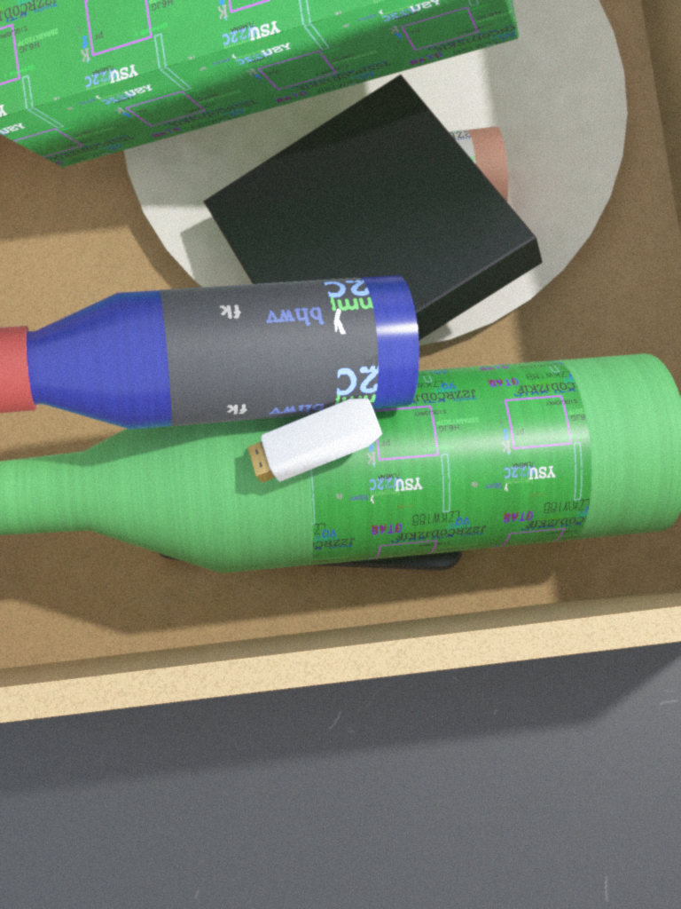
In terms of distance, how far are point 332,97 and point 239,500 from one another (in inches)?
10.45

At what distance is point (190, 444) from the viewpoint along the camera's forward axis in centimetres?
40.7

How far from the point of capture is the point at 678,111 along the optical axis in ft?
1.779

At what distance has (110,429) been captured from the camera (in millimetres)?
549

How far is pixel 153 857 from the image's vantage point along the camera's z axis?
20.61 inches

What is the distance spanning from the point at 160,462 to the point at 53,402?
50 millimetres

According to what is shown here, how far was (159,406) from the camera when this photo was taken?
37.3 centimetres

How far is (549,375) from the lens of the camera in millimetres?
433

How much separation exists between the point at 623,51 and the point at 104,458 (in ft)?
1.186

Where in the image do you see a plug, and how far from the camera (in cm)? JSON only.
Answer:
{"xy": [315, 440], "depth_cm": 38.3}

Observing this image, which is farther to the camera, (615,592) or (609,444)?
(615,592)

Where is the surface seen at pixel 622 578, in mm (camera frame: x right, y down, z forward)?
(141, 62, 538)

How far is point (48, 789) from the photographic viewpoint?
0.528 metres

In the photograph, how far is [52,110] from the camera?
449 mm

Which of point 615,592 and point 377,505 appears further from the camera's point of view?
point 615,592

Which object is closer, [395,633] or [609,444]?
[395,633]

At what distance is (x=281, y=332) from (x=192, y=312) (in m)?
0.031

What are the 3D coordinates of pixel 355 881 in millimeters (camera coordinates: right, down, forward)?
(7, 207, 522)
